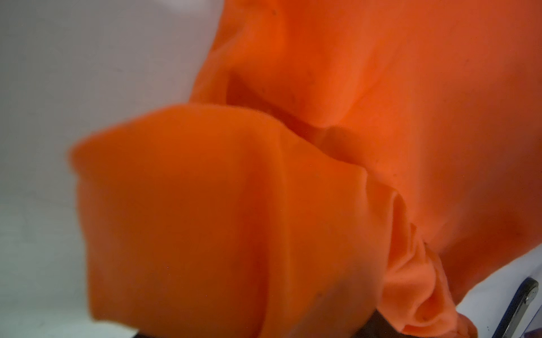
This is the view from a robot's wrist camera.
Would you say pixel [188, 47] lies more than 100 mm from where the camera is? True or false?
false
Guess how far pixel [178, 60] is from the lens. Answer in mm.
about 68 mm
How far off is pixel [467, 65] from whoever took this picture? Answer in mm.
about 98 mm
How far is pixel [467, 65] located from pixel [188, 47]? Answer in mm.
about 135 mm
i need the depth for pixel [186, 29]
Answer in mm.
about 66 mm
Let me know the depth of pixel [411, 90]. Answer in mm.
about 93 mm
